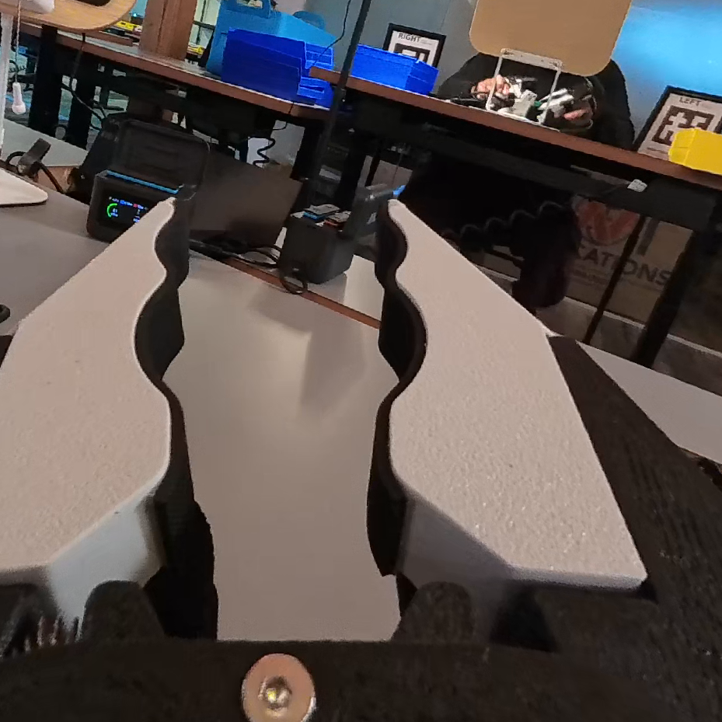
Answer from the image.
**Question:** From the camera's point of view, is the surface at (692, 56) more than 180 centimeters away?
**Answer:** yep

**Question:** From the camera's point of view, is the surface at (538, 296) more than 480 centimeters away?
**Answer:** nope

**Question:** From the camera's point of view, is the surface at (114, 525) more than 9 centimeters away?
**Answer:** nope

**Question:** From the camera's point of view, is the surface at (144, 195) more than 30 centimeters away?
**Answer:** yep

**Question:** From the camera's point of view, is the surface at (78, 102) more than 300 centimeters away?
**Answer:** nope

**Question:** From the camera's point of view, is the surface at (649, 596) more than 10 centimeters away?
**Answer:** nope

